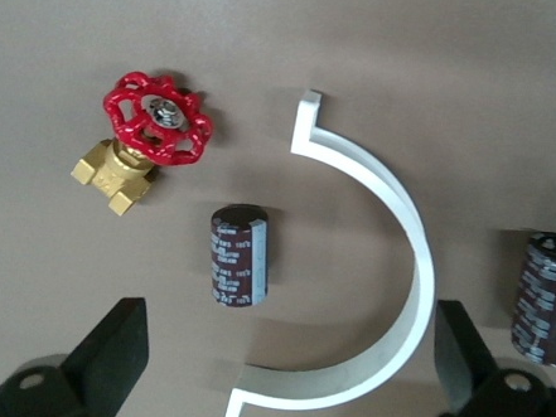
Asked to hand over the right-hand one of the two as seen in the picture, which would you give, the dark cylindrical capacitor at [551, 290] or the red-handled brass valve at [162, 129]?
The dark cylindrical capacitor.
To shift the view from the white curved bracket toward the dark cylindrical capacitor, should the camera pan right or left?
Right.
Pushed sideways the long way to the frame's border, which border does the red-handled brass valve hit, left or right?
Right.
